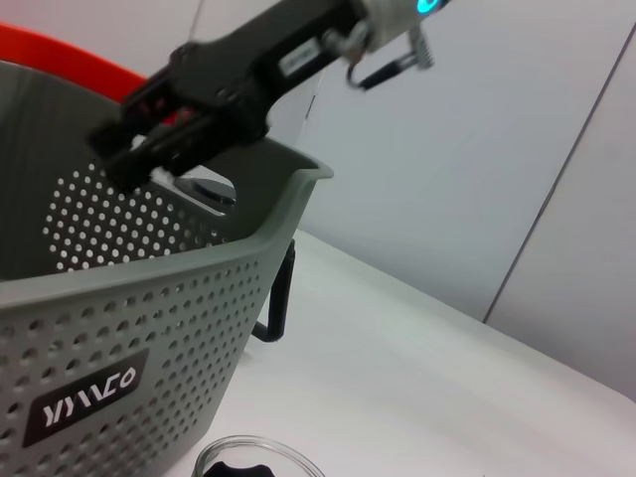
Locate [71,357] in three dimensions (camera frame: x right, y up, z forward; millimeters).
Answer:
(-82, -39, 207)

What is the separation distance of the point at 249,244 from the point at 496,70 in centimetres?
72.2

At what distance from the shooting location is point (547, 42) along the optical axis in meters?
0.865

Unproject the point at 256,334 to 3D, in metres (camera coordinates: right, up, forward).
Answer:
(-0.047, -0.078, 0.517)

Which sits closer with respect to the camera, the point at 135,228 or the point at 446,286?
the point at 135,228

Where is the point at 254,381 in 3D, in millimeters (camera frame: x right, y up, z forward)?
(-46, -112, 492)

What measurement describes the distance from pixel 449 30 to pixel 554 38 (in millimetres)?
146

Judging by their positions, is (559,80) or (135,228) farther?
(559,80)

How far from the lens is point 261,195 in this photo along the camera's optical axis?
39.5cm

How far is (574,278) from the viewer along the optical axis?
0.894 m

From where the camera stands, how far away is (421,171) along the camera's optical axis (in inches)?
37.55

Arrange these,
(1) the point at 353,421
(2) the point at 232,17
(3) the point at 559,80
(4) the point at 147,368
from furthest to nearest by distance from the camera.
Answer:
(3) the point at 559,80 > (2) the point at 232,17 > (1) the point at 353,421 > (4) the point at 147,368

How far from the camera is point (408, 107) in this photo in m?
0.946

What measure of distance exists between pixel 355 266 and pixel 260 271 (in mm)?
603

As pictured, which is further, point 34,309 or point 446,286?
point 446,286

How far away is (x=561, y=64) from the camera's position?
86.1cm

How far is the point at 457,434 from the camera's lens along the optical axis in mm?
539

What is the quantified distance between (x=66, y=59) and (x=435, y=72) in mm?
623

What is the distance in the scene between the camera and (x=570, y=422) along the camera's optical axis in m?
0.666

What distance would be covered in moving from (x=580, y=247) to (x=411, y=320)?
0.963 ft

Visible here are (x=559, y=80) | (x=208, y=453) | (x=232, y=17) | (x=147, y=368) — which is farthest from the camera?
(x=559, y=80)

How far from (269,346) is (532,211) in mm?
520

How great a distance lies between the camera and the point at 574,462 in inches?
22.74
